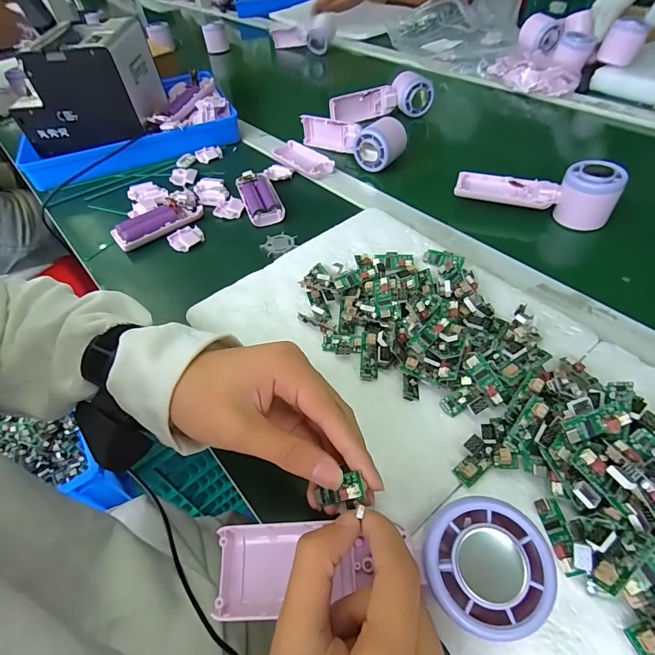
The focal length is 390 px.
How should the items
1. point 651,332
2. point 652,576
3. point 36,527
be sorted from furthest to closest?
point 651,332, point 36,527, point 652,576

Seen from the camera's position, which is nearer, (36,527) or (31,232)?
(36,527)

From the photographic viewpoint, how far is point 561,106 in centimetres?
65.3

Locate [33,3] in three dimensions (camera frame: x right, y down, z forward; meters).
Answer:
(-0.410, -0.451, 0.543)

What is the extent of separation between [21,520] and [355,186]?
0.476 metres

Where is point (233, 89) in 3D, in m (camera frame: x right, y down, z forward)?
(-0.246, -0.620, 1.015)

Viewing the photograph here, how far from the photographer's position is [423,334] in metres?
0.300

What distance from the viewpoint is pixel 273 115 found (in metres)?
1.106

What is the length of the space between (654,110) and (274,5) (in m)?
1.042

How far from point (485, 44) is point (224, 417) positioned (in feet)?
3.266

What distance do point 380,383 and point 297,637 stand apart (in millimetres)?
172

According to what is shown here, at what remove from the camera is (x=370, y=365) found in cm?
30.5

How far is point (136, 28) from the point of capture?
553 millimetres

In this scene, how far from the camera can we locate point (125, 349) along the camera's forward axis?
0.244 m

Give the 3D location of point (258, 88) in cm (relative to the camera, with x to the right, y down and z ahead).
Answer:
(-18.4, -63.8, 103.9)

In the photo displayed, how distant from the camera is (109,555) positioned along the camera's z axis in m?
0.287

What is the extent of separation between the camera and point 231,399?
220mm

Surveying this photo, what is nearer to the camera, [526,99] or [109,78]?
[109,78]

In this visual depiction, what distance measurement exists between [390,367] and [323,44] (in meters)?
0.884

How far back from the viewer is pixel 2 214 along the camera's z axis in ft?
2.686

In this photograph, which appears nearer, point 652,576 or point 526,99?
point 652,576

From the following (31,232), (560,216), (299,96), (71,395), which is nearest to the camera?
(71,395)

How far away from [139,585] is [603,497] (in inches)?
12.62
